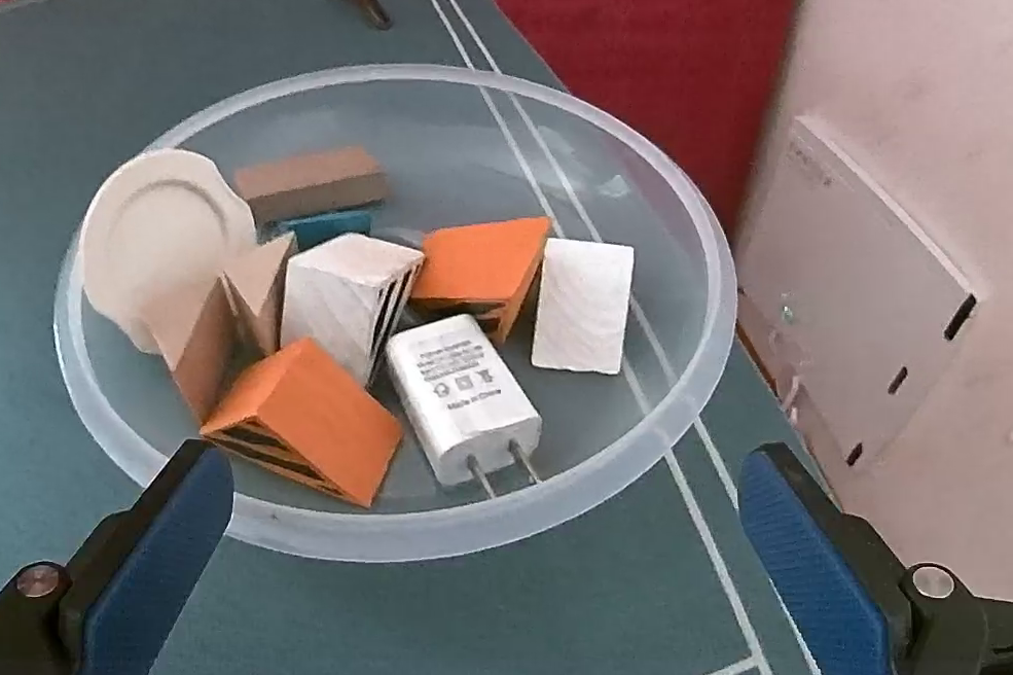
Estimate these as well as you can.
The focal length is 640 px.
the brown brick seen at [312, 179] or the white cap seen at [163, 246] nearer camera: white cap
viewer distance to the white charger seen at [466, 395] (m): 0.17
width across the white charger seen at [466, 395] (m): 0.03
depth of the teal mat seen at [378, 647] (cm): 14
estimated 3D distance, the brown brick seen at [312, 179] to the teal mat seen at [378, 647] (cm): 18
